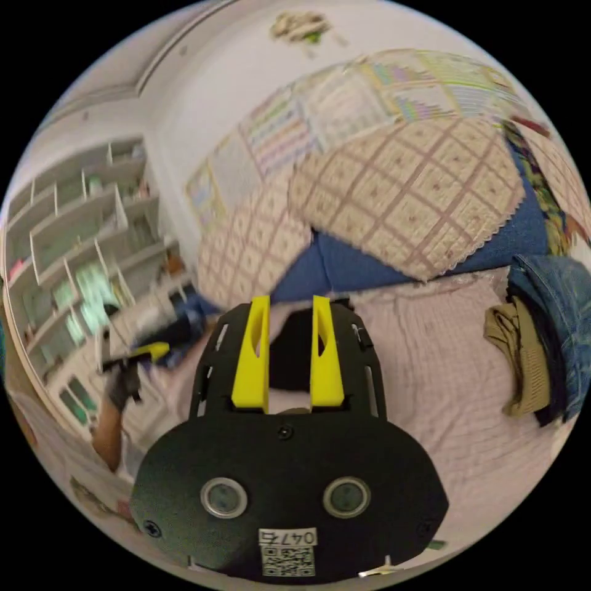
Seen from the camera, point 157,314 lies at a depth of 113.7cm.
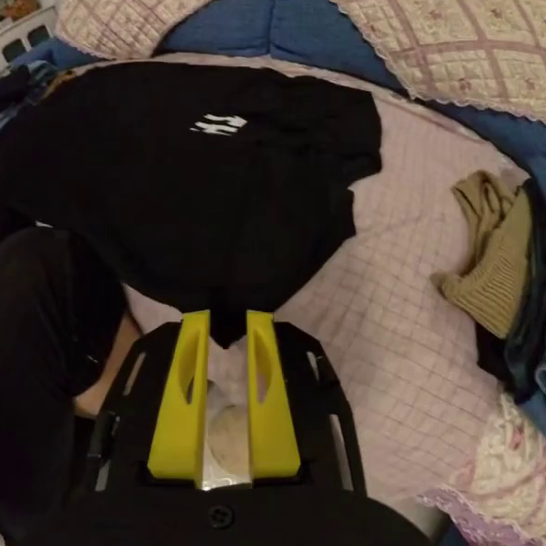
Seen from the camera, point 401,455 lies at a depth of 24.2cm.
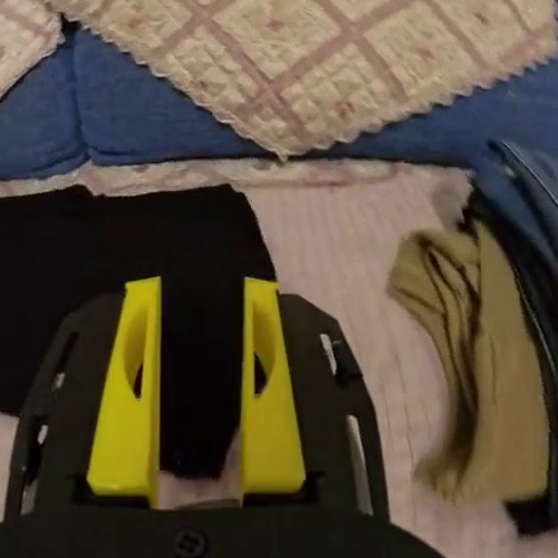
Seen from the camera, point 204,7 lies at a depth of 44.8cm.
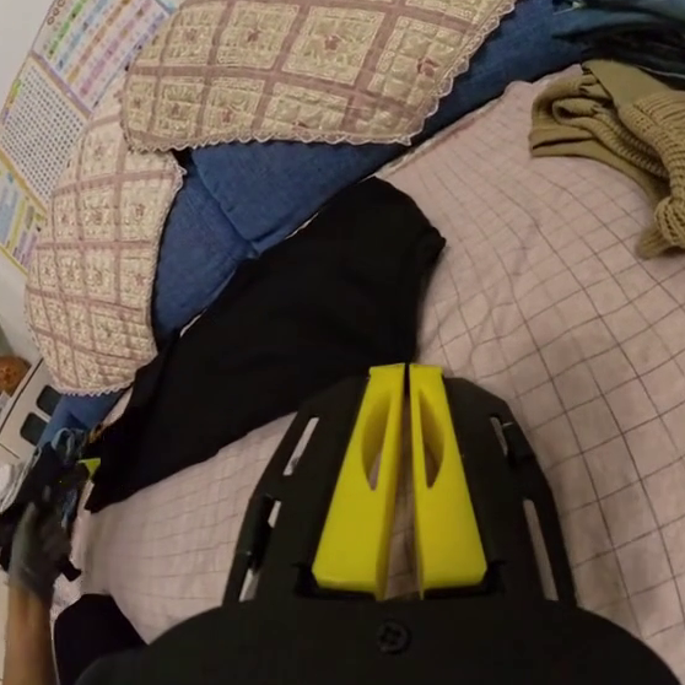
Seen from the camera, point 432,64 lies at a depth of 45.8cm.
